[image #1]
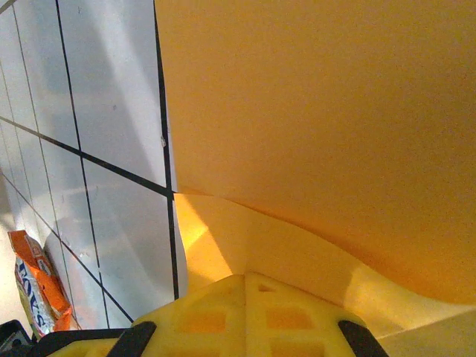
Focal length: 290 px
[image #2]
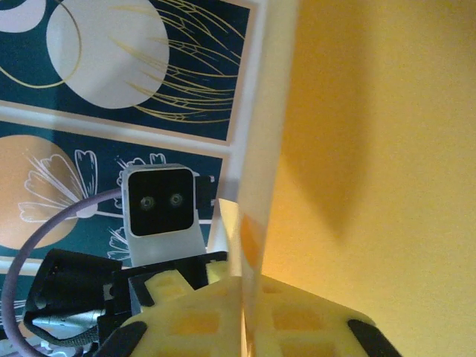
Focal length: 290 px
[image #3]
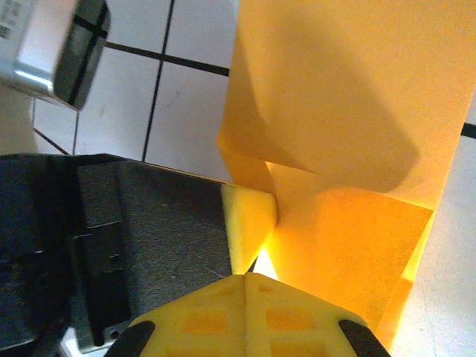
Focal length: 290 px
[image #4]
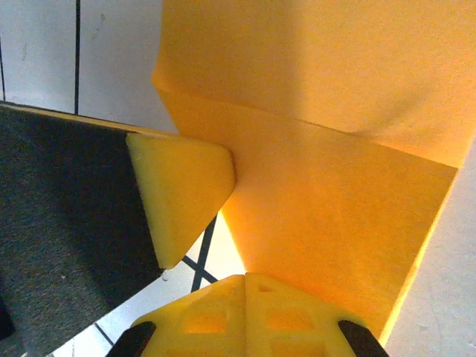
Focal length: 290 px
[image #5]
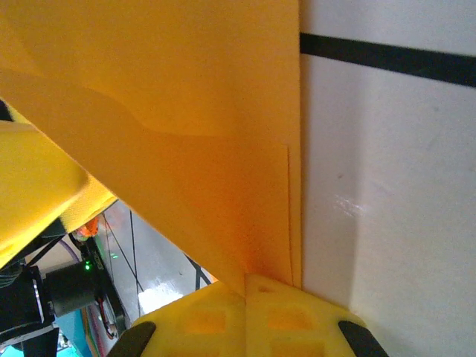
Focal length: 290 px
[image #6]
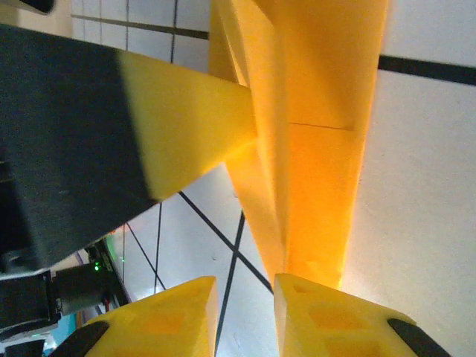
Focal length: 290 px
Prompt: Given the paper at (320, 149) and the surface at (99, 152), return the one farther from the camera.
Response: paper at (320, 149)

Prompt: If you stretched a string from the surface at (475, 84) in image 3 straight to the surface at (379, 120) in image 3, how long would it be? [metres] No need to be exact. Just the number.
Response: 0.03

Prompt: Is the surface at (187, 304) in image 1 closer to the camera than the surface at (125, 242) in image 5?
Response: yes

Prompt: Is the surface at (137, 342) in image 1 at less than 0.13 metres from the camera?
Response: yes

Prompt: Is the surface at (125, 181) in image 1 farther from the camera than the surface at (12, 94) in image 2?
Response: no

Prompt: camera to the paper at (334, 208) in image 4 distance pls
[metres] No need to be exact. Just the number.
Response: 0.08

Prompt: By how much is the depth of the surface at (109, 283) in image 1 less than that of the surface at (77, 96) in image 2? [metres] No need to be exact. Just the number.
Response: 0.43

